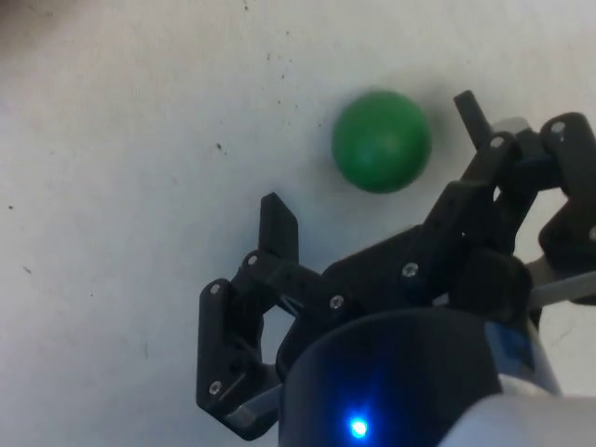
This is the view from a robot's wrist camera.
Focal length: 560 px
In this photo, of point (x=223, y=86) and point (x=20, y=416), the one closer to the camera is point (x=223, y=86).
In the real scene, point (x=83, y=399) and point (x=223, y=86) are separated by 236mm, point to point.
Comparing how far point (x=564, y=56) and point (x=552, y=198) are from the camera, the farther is point (x=552, y=198).
